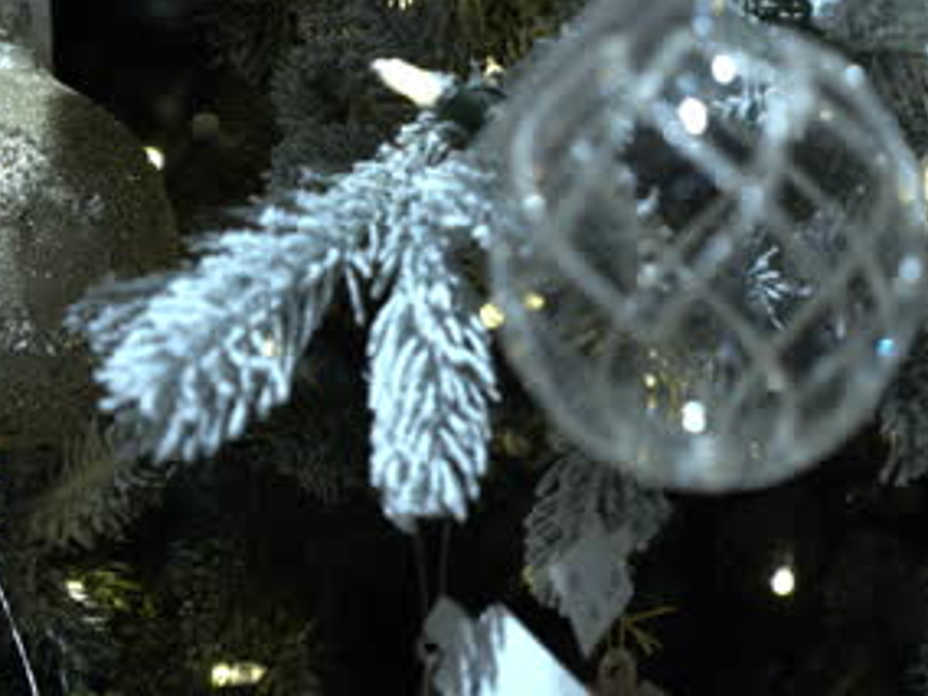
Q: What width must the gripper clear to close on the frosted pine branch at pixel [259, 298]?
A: 2.8 centimeters
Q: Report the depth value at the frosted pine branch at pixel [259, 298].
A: 48.1 centimeters
